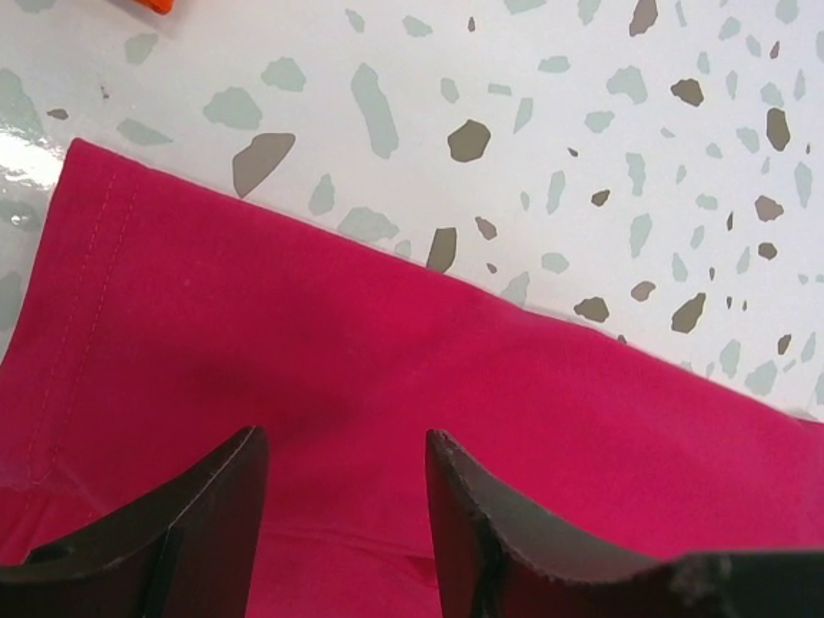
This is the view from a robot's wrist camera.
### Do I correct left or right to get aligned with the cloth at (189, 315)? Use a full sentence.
Relative to the end effector, the cloth at (189, 315) falls on the left.

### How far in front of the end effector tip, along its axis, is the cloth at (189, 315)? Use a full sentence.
In the gripper's forward direction, the gap from the tips to the cloth at (189, 315) measures 4 centimetres.

